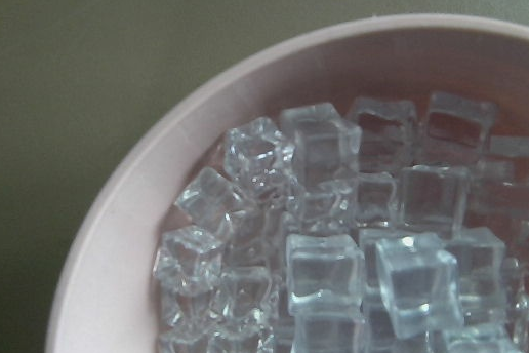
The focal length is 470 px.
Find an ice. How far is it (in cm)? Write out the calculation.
Pixel: (326, 266)
Edges: (287, 274), (362, 274)
Apparent size = 362 − 287 = 75 px
Actual size ≈ 2.6 cm
Distance from the camera = focal length × actual size ÷ apparent size = 470 × 2.6 ÷ 75 = 16.3 cm
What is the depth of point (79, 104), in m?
0.220
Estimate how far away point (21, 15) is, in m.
0.218
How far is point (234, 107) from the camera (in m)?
0.143
